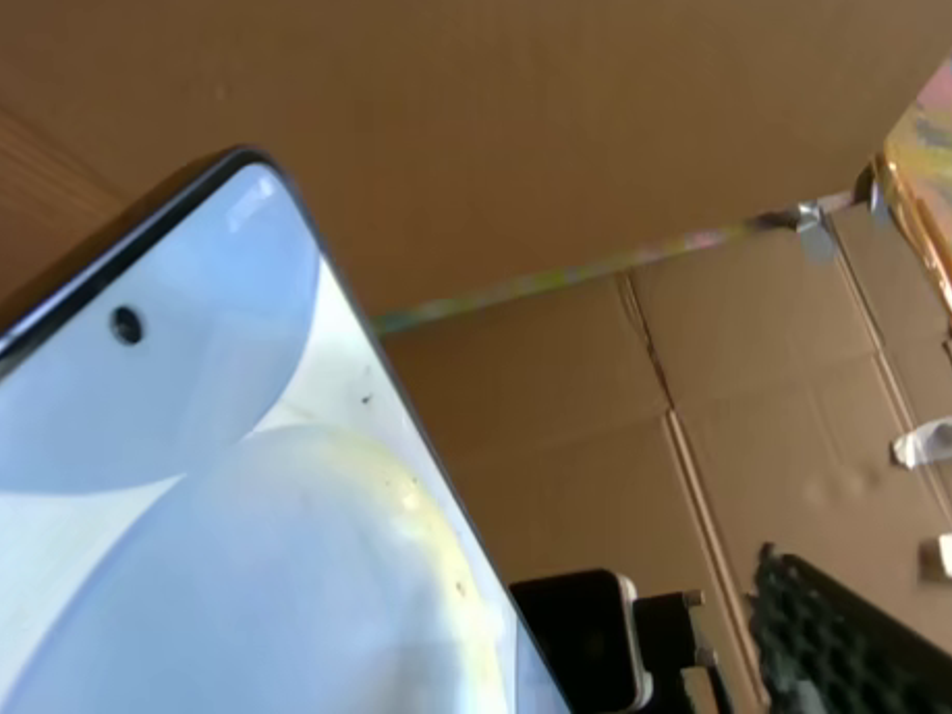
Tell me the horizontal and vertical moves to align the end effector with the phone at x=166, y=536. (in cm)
2.8 cm to the left / 3.3 cm up

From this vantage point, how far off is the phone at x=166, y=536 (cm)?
Around 5.6 cm

